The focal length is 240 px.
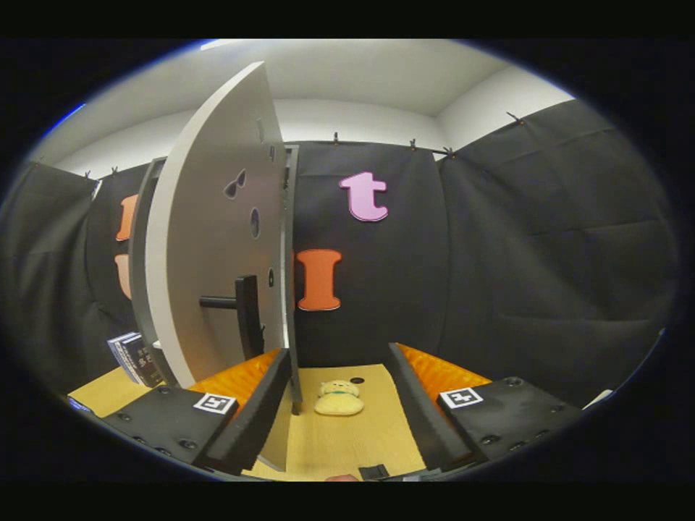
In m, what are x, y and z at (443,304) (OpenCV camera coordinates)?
(0.387, 0.172, 0.856)

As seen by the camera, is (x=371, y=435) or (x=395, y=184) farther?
(x=395, y=184)

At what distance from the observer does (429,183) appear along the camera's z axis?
85.8 cm

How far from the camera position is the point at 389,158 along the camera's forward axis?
0.86m

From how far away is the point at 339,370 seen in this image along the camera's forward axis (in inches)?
32.71

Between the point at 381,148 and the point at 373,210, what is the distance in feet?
0.90

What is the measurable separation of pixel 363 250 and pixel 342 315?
250 millimetres

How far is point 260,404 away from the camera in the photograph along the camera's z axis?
0.268 ft

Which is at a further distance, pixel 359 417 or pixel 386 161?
pixel 386 161

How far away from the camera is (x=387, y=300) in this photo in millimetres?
846

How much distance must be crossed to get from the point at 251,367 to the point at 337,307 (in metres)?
0.73

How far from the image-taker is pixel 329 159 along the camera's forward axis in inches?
33.35

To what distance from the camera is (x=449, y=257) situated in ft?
2.82

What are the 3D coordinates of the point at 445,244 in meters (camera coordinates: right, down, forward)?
(0.390, -0.063, 0.855)

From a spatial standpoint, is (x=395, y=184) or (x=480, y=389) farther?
(x=395, y=184)

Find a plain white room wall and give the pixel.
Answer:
(489, 98)

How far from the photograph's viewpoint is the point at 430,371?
0.360ft

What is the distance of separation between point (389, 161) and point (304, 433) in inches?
38.30
